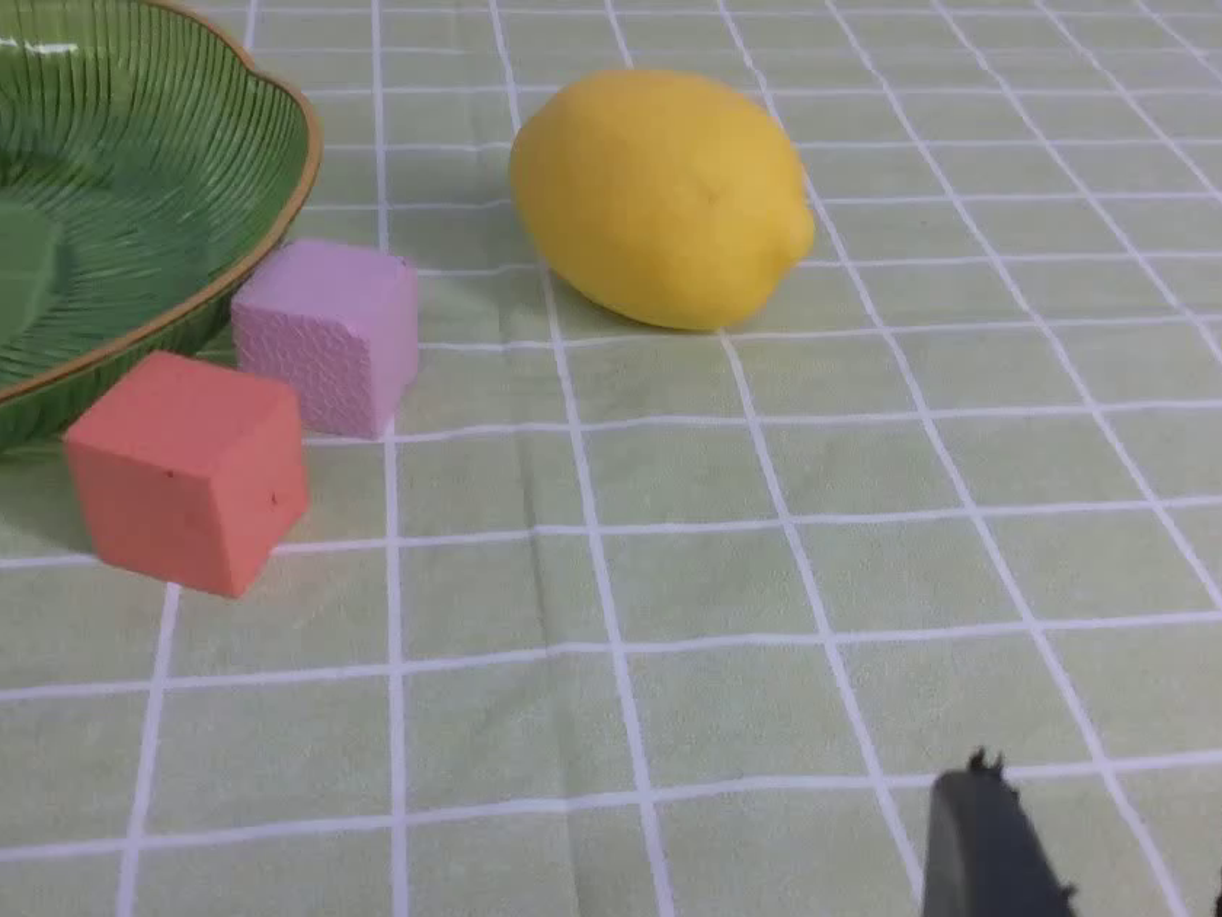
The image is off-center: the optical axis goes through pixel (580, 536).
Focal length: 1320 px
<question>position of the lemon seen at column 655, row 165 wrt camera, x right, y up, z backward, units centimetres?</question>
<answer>(1.9, 10.0, -34.7)</answer>
